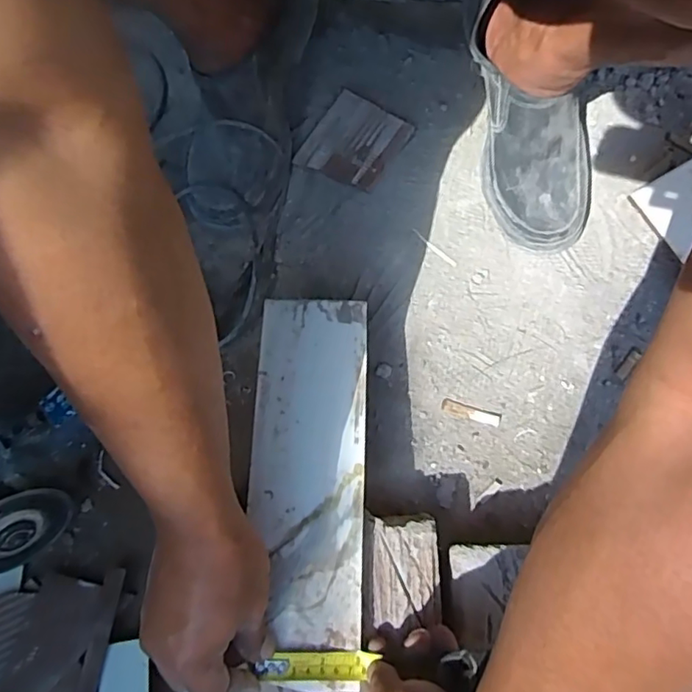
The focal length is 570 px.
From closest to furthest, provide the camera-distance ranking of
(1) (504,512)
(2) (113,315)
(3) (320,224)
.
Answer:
(2) (113,315) → (1) (504,512) → (3) (320,224)

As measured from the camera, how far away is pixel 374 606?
43.9cm

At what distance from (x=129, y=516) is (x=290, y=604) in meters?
0.20

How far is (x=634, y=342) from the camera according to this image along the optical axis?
1.795 ft

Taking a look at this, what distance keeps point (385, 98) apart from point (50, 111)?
454 millimetres

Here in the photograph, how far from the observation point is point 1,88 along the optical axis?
199 millimetres

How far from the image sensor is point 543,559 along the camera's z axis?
240 millimetres

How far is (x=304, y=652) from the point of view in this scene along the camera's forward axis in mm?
414

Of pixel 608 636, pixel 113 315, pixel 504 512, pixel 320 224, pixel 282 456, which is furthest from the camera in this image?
pixel 320 224

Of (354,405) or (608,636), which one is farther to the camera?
(354,405)

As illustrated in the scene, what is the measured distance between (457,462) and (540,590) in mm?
301

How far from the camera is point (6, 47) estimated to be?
0.618ft

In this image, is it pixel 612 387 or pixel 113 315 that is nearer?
pixel 113 315

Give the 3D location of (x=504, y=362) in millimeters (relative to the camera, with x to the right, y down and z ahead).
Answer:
(153, 16, 551)

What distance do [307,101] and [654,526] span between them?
55.4 cm

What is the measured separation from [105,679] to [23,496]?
0.17m

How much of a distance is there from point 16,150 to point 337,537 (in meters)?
0.34

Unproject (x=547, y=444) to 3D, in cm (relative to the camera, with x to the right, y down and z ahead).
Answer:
(19.0, 9.3, 53.6)

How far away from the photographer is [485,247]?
57.6 centimetres

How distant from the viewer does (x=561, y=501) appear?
24.6 centimetres

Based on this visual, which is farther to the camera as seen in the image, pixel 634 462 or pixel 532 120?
pixel 532 120

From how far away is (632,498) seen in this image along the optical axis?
0.679 ft

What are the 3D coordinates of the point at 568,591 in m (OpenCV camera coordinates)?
(0.087, 0.095, 0.221)
